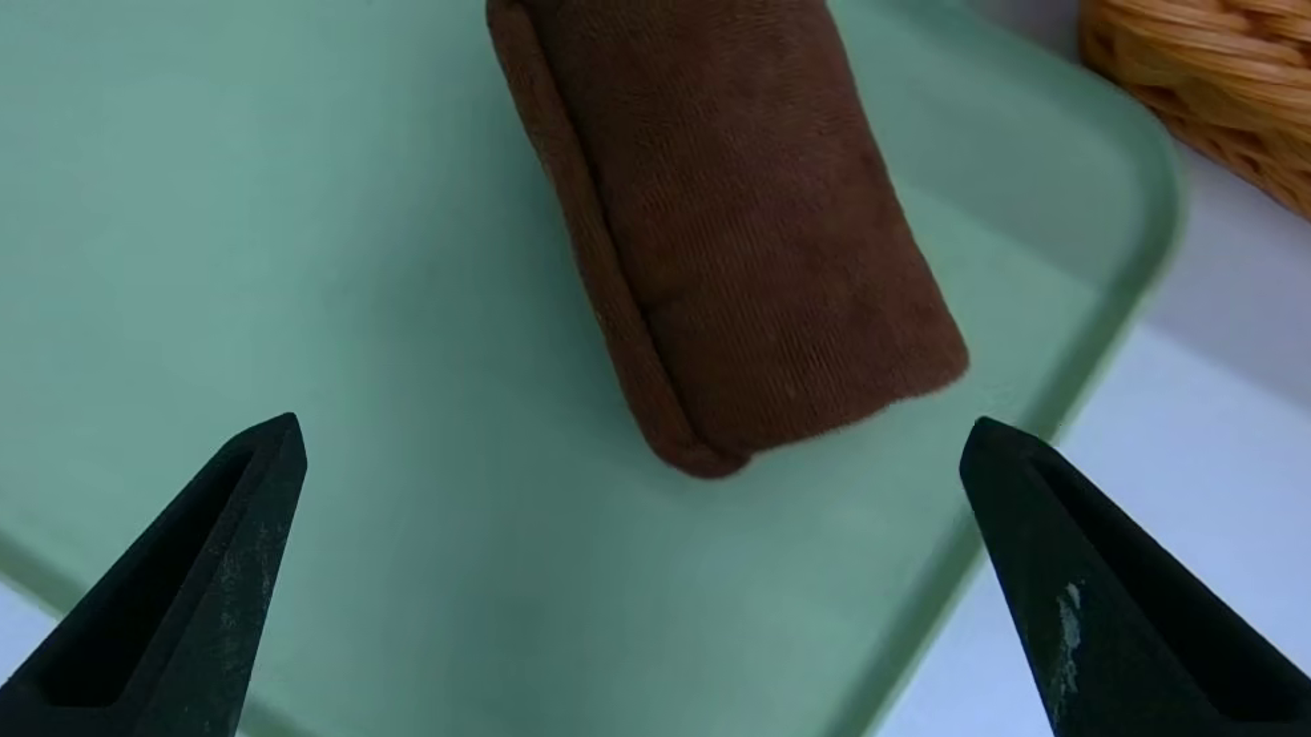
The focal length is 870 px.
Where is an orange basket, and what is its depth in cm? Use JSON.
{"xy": [1267, 107], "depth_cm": 16.4}
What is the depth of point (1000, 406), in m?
0.23
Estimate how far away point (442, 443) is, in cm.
24.5
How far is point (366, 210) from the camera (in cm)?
24.7
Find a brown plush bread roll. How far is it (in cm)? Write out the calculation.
Location: (729, 226)
Edge pixels: (575, 251), (871, 132)
Size in the image = √((871 − 575)² + (251 − 132)²) = 319 px
Physical size ≈ 6.8 cm
Depth = focal length × physical size ÷ size in the image = 870 × 6.8 ÷ 319 = 18.5 cm
